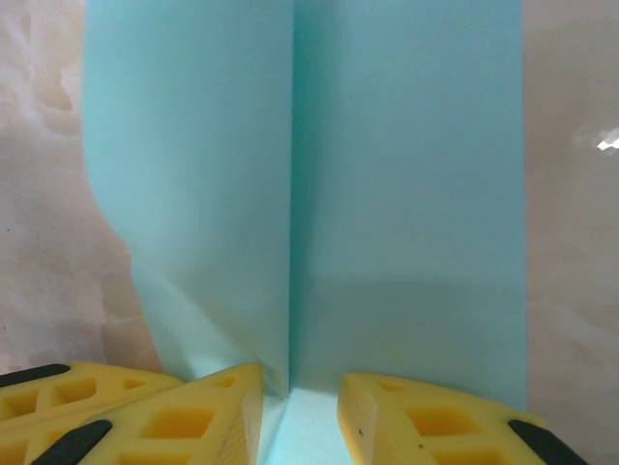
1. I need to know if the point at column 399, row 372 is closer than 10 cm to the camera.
Yes
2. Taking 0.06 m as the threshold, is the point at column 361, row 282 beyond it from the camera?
Yes
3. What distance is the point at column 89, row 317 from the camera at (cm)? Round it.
Approx. 12 cm
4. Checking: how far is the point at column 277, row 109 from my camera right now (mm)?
Approx. 75 mm
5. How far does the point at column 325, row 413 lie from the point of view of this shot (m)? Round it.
Approx. 0.09 m
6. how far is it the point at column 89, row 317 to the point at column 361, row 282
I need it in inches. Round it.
Approx. 3 in
